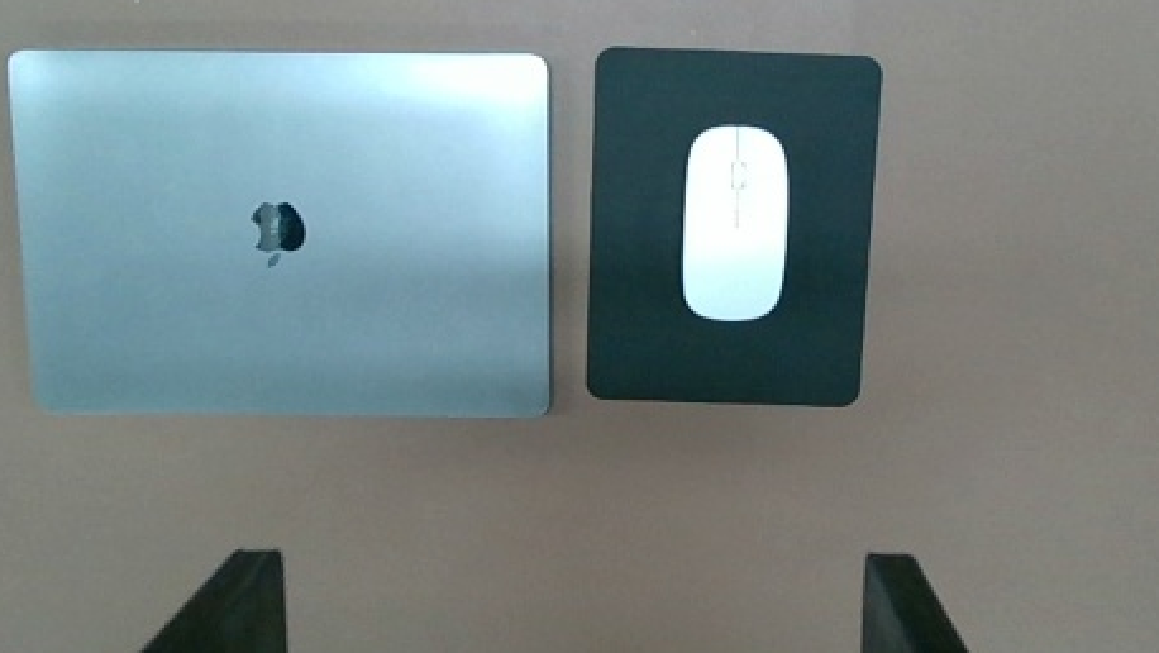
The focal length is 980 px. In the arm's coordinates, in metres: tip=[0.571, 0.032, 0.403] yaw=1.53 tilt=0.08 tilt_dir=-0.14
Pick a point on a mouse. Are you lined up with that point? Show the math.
Mouse: pixel (735, 218)
Spot straight below the gripper: (625, 198)
Error right in the image ~ 0.063 m
Error up in the image ~ -0.013 m
Image right, in the arm's axes = (cos(yaw), sin(yaw)) = (cos(1.53), sin(1.53)) = (0.041, 0.999)
Image up, in the arm's axes = (-sin(yaw), cos(yaw)) = (-0.999, 0.041)
Move = error right * image right + error up * image up = 0.063 * (0.041, 0.999) + (-0.013) * (-0.999, 0.041) = (0.016, 0.062) m
Target = tip + move = (0.571, 0.032) + (0.016, 0.062) = (0.587, 0.094) m
Length of the move = sqrt(0.016**2 + 0.062**2) = 0.064 m
Lined up (within 0.02 m)? 0.064 >= 0.02, so no
